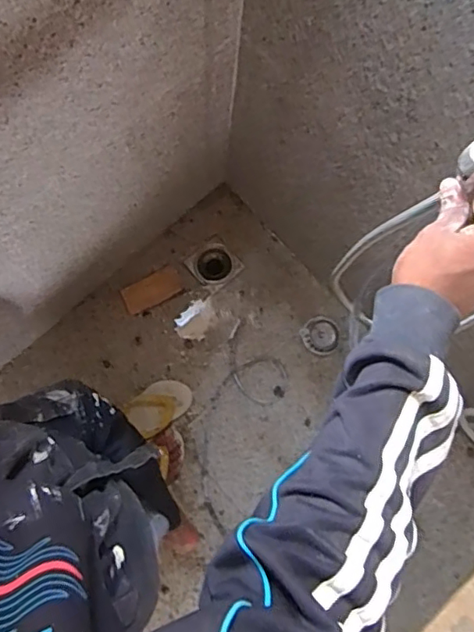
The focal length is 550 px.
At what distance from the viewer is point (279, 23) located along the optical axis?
77.4cm

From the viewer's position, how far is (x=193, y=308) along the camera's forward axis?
1.391 m

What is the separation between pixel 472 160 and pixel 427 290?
0.099 meters

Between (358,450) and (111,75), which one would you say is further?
(111,75)

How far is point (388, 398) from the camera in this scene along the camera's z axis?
0.385 meters

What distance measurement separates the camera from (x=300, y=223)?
1.400 metres

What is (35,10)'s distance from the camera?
1.684 ft

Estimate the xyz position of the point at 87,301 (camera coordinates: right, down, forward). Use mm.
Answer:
(-386, -43, 1345)

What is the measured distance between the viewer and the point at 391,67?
68.2cm

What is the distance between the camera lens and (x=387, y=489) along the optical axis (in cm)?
35.7

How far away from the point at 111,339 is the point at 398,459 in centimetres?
107.2

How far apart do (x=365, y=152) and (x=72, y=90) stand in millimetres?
444

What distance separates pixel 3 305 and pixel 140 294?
408mm

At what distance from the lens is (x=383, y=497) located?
1.164ft

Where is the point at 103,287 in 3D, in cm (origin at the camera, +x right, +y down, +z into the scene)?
(-34.5, -7.6, 134.8)

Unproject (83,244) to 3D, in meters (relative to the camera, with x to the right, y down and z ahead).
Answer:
(-0.318, -0.150, 1.076)

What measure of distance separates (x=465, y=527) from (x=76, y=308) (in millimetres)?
1007

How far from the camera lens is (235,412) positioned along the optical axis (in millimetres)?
1349

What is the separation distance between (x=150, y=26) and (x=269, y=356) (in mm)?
857
